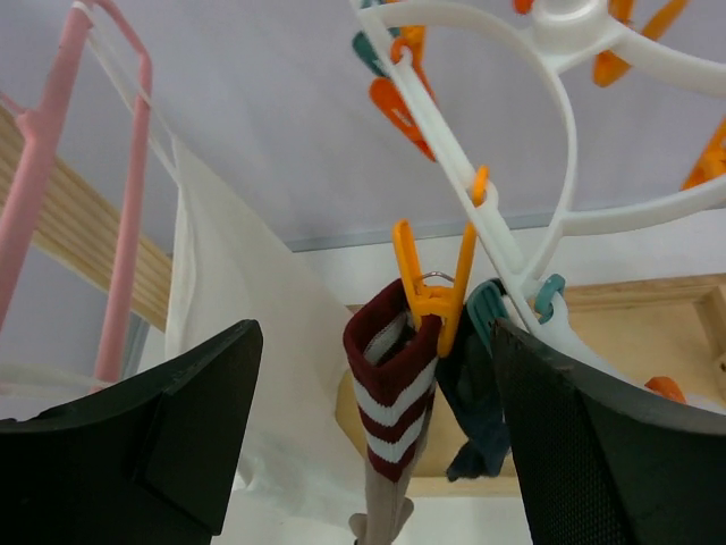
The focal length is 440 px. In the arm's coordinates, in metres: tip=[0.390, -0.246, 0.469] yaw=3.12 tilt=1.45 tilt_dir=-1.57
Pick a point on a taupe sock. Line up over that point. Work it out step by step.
Taupe sock: at (391, 376)
Where the gripper would land: (377, 344)
Gap right in the image ≈ 0.005 m
Gap up in the image ≈ -0.013 m
Image right, in the arm's axes = (cos(yaw), sin(yaw)) = (cos(3.12), sin(3.12)) = (-1.000, 0.022)
Image up, in the arm's axes = (-sin(yaw), cos(yaw)) = (-0.022, -1.000)
Move = gap right * image right + gap up * image up = 0.005 * (-1.000, 0.022) + (-0.013) * (-0.022, -1.000) = (-0.005, 0.013) m
New position = tip + move = (0.390, -0.246) + (-0.005, 0.013) = (0.385, -0.233) m
Length of the move = sqrt((-0.005)^2 + 0.013^2) = 0.014 m
Lined up already (within 0.02 m)? 0.014 < 0.02, so yes
